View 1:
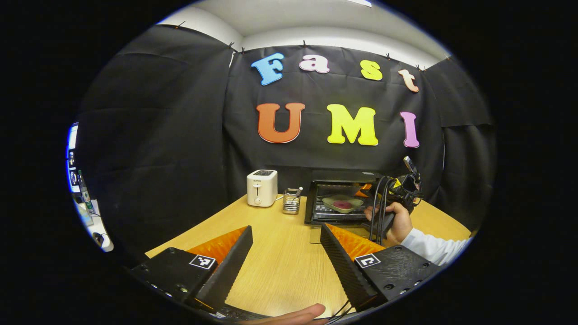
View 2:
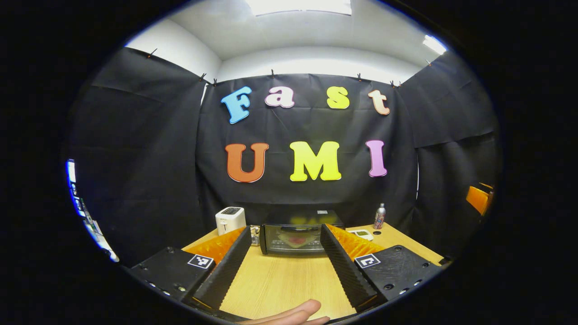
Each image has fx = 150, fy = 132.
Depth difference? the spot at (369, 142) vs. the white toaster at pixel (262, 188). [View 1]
187 mm
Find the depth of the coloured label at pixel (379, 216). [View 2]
624 mm
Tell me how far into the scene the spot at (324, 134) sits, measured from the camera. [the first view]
815 mm
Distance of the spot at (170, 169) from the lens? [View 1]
544 mm
